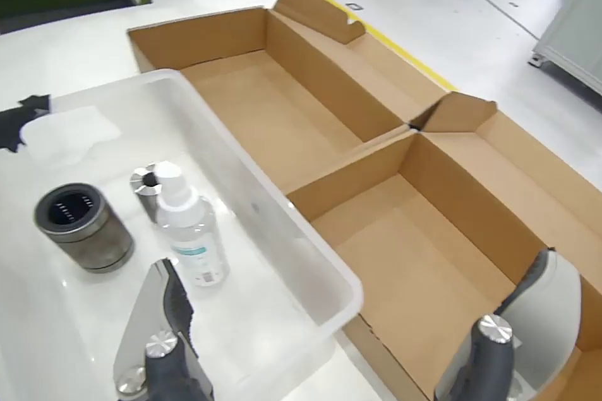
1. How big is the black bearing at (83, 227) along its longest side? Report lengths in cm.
Around 8.2 cm
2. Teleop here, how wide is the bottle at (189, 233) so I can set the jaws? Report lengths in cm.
Around 3.9 cm
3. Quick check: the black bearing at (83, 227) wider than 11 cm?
No
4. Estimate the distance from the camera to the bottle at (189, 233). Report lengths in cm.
Around 21.4 cm
